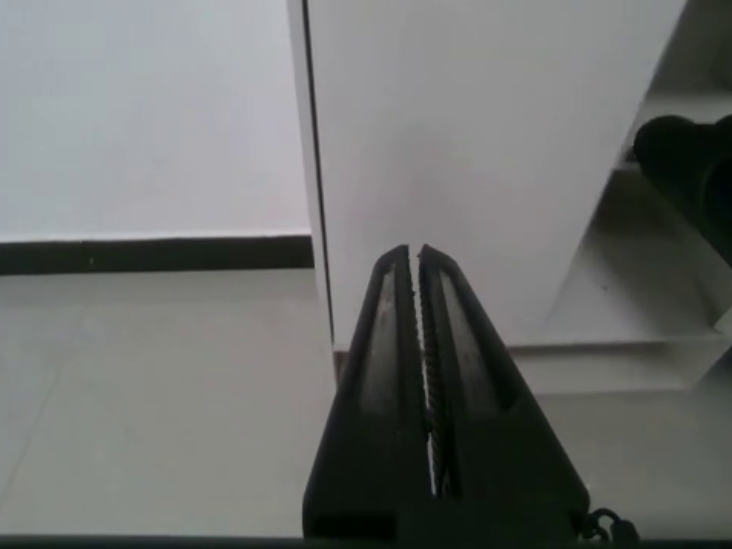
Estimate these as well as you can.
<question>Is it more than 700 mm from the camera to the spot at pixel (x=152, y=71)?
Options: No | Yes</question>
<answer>No</answer>
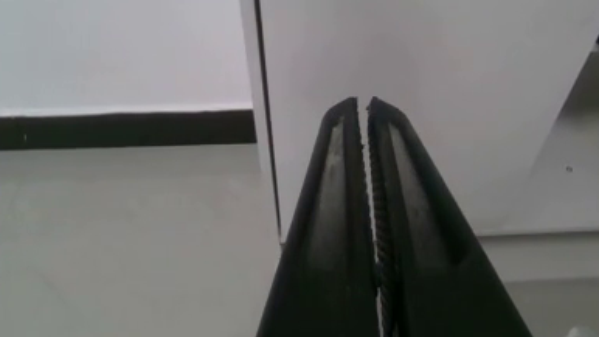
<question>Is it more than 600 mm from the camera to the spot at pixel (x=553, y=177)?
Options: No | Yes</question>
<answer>No</answer>
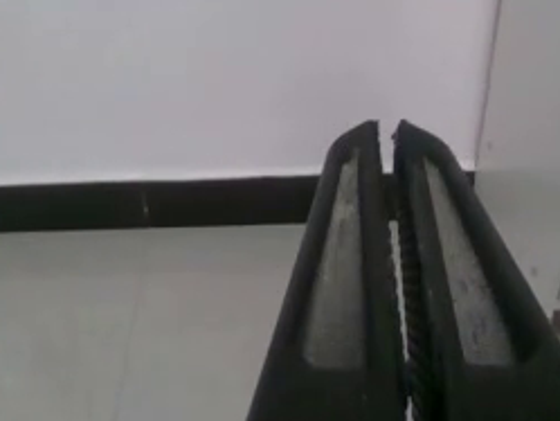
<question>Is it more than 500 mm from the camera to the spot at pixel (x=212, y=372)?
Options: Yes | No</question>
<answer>Yes</answer>
